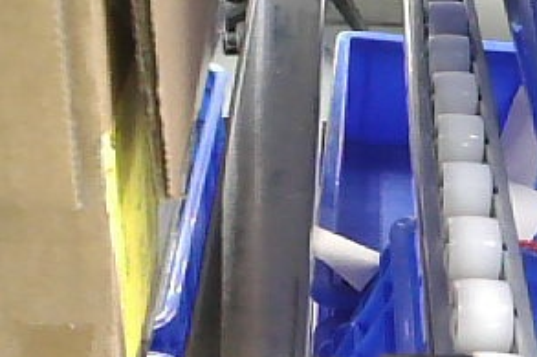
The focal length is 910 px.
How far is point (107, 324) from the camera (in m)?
0.230
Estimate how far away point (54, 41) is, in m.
0.173
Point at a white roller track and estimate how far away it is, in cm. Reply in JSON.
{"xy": [470, 224], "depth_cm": 38.7}
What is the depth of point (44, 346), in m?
0.233
